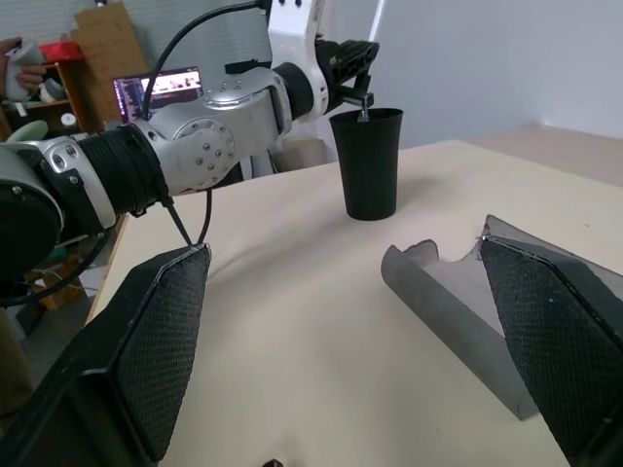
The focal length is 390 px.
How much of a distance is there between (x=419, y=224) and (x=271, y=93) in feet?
0.718

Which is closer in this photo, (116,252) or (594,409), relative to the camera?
(594,409)

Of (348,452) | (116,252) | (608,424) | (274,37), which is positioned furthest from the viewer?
(116,252)

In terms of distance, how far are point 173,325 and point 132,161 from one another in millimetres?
209

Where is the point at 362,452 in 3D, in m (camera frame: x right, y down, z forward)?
(0.028, 0.113, 0.195)

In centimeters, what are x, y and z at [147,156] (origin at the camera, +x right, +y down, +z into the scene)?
(-10.6, -5.1, 25.4)

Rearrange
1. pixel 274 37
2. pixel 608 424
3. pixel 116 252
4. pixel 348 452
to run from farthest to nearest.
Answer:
pixel 116 252
pixel 274 37
pixel 348 452
pixel 608 424

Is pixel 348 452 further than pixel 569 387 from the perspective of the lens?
Yes

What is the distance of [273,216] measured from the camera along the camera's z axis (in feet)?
1.608

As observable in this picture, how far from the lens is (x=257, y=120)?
29.3 centimetres

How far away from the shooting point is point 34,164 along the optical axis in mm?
222

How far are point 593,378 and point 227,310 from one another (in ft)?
0.937

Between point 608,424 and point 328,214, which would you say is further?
point 328,214

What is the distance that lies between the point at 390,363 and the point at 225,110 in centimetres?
20.9

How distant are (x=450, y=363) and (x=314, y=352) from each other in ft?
0.288

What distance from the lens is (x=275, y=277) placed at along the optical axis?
359 mm

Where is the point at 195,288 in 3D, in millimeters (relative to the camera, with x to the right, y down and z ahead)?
(-26, 13, 89)

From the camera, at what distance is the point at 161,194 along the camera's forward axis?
0.271 meters

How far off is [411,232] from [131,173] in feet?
0.909

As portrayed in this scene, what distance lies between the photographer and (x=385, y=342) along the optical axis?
0.863ft

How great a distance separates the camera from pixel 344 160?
42.4cm

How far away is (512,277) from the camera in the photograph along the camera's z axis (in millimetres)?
86

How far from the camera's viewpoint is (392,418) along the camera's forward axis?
210 millimetres
